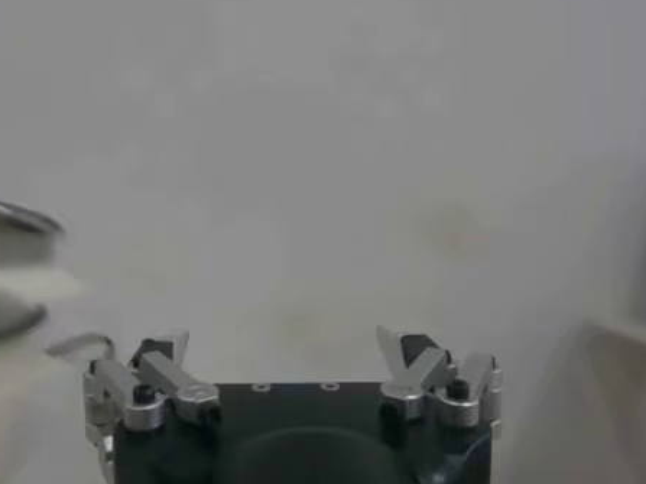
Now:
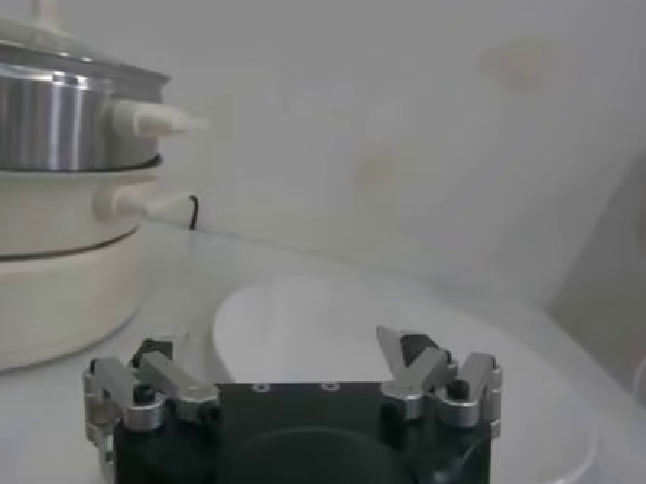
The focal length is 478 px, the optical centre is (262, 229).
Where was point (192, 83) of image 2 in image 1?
[130, 221]
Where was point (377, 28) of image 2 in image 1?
[317, 186]
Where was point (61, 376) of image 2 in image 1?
out of view
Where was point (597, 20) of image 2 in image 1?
[524, 199]
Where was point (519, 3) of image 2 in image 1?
[451, 176]
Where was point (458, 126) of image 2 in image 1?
[395, 288]
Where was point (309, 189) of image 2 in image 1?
[241, 341]
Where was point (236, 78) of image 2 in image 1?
[174, 221]
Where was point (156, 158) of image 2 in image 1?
[44, 323]
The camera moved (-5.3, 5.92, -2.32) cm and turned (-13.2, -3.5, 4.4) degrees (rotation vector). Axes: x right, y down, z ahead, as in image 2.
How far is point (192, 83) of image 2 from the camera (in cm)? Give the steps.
In image 1: (130, 221)
Lens distortion: small
With the camera's turn undone = (130, 221) rotated by (13.2, 3.5, -4.4) degrees = (153, 119)
Disparity in x = 153 − 192 = -39 px
Pixels from centre = 153 − 262 = -109 px
Depth = (focal length × move right − pixels from centre × move ahead) ÷ disparity = (478 × (-5.3) − (-109) × (-2.32)) ÷ (-39) = (-2533.4 − 252.88) ÷ (-39) = -2786.28 ÷ (-39) = 71.4 cm
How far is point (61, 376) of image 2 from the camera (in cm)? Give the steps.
In image 1: out of view, so can't triangulate
Depth ≈ 34.8 cm
